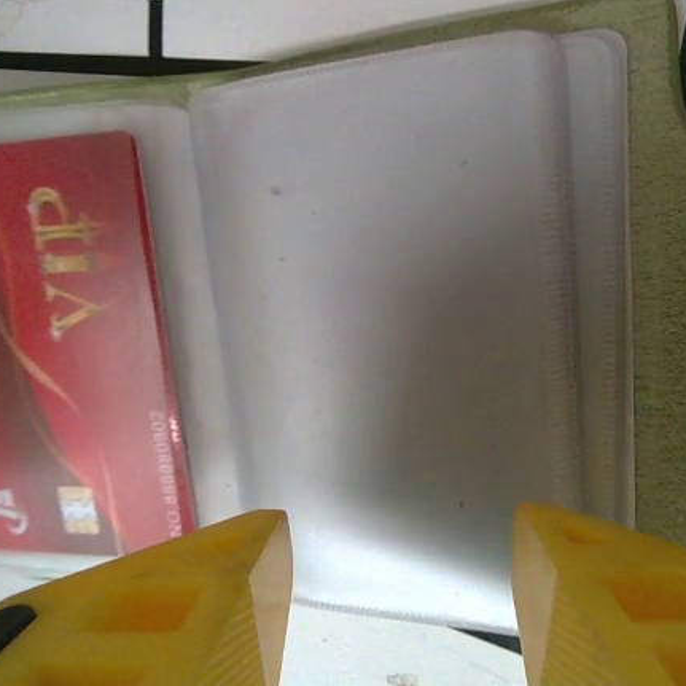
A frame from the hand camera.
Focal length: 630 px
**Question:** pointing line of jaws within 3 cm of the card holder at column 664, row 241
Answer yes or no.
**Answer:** no

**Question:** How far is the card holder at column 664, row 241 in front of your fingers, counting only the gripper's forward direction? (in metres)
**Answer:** 0.020

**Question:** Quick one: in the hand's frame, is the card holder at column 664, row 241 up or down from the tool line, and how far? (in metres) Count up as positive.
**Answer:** 0.040

